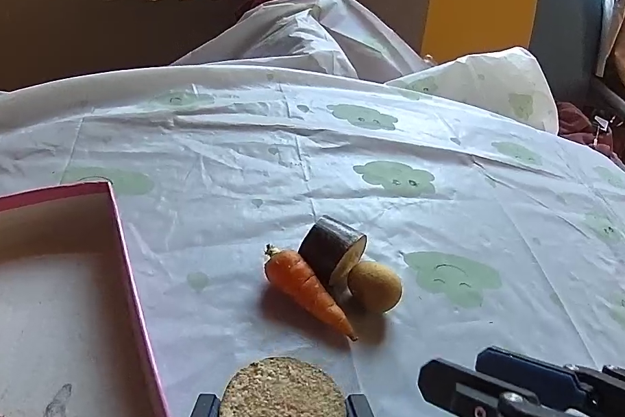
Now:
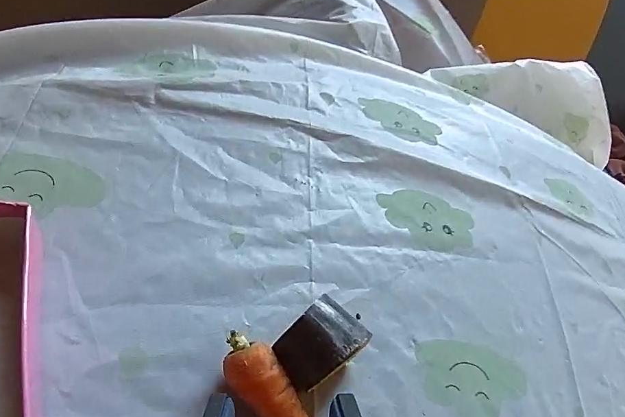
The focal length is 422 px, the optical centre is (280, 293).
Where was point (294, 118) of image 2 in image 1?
[281, 123]
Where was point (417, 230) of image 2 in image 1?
[389, 185]
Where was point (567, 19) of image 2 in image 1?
[503, 14]
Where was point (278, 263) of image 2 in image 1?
[290, 213]
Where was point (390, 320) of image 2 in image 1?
[380, 241]
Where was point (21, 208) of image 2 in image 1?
[103, 184]
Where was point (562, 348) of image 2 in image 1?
[528, 254]
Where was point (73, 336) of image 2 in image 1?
[149, 272]
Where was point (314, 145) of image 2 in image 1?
[300, 139]
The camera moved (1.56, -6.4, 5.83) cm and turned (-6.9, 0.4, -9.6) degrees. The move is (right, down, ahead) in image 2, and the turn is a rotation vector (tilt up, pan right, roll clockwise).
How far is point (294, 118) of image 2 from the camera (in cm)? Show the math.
In image 1: (281, 123)
Lens distortion: too large to triangulate
Estimated depth ≈ 24.6 cm
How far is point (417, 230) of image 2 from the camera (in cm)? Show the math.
In image 1: (389, 185)
Lens distortion: small
Without the rotation = (389, 185) rotated by (6.9, -0.4, 9.6) degrees = (411, 150)
Disparity in y = 150 − 230 = -80 px
Pixels from centre = 150 − 293 = -143 px
Depth = (focal length × move down − pixels from centre × move ahead) ÷ disparity = (422 × (-6.4) − (-143) × 5.83) ÷ (-80) = (-2700.8 − (-833.69)) ÷ (-80) = -1867.11 ÷ (-80) = 23.3 cm
